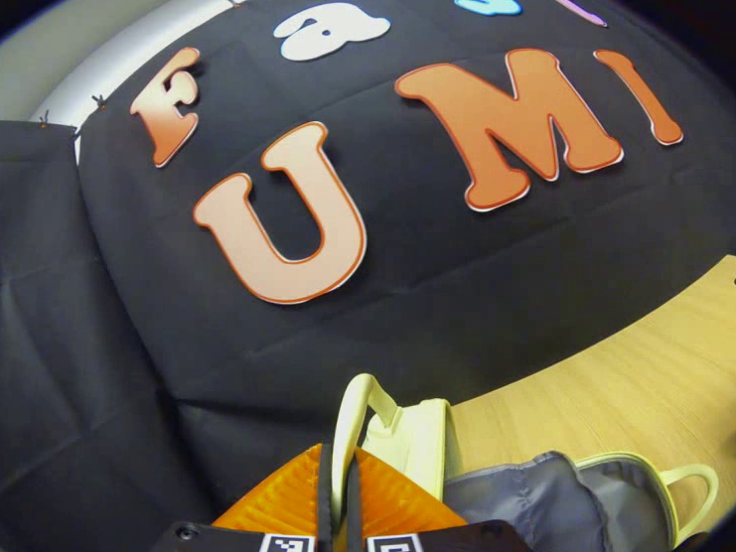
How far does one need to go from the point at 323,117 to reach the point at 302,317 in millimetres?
452

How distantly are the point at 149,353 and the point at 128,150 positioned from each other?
63.3cm

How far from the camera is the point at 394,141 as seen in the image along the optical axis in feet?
1.750

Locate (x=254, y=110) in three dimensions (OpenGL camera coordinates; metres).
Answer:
(-0.225, 0.408, -0.562)

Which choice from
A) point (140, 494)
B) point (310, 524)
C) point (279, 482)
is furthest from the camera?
point (140, 494)

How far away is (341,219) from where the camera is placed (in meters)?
0.573

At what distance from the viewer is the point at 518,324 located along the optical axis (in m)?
0.594

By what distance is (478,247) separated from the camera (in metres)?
0.564

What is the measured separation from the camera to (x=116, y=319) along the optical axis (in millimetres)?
605

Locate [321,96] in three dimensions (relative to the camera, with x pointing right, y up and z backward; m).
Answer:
(-0.079, 0.404, -0.529)

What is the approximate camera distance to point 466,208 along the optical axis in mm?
551

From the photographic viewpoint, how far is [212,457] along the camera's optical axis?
0.629 m

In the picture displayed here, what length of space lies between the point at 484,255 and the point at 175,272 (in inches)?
26.22

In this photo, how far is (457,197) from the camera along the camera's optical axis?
0.547 m

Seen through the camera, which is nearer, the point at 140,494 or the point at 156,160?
the point at 140,494

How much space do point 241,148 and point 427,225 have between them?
0.419 meters

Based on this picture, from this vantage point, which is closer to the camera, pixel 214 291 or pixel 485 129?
pixel 485 129
